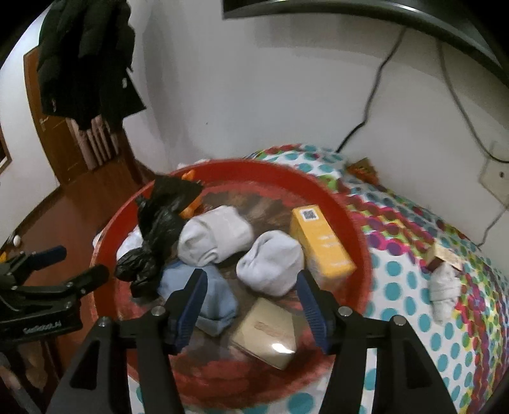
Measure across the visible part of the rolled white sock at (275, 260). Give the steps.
Real span ~ 6.1 cm
Edge pixels: (254, 290), (292, 237)
Apparent span = sqrt((292 - 254)**2 + (290 - 237)**2) = 65 px
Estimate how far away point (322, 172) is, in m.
0.30
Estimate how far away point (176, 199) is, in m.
0.19
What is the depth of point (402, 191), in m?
0.29
